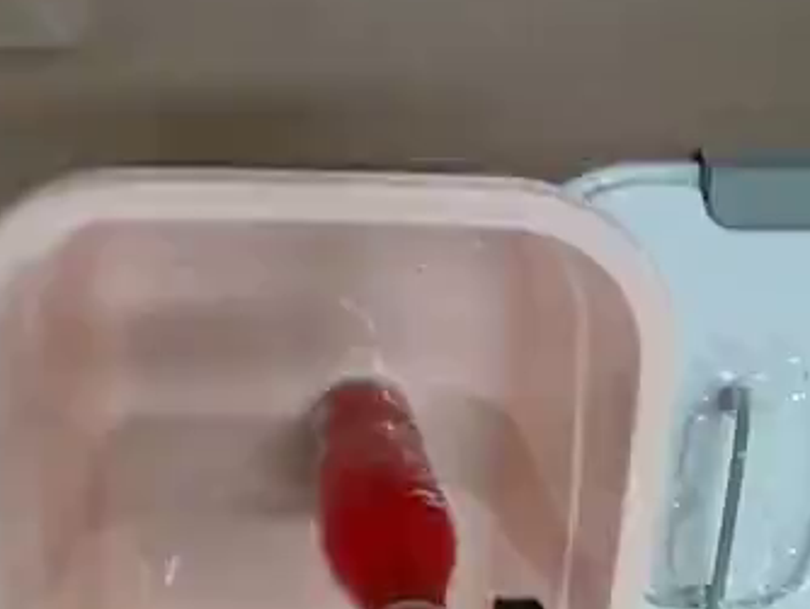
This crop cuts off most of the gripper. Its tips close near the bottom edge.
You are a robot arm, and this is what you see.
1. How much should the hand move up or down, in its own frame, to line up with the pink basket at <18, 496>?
Down: 4.7 cm
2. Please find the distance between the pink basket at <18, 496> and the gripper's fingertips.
20.9 cm
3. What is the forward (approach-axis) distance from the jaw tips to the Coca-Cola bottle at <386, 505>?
19.4 cm
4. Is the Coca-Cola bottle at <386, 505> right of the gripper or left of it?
Right
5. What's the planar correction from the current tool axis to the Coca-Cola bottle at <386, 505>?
Right: 5.0 cm / down: 5.4 cm
